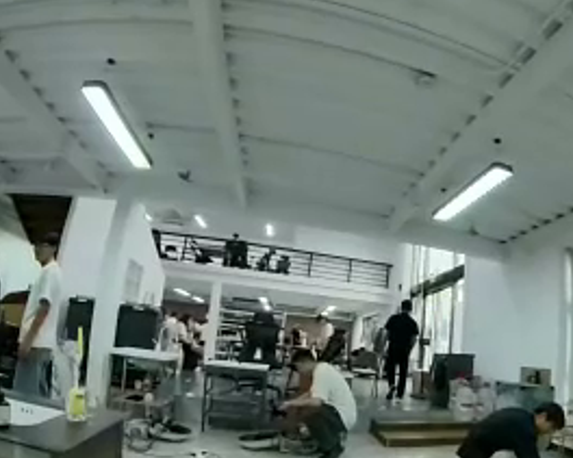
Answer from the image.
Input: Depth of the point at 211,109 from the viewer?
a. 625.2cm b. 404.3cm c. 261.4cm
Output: c
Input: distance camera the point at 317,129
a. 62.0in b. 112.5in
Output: b
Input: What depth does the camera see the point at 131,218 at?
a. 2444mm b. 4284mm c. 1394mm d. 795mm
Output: b
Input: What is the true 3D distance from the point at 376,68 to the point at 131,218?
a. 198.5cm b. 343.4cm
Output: b
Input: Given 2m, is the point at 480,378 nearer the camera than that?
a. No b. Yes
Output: a
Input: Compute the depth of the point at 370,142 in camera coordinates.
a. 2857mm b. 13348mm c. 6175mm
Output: a
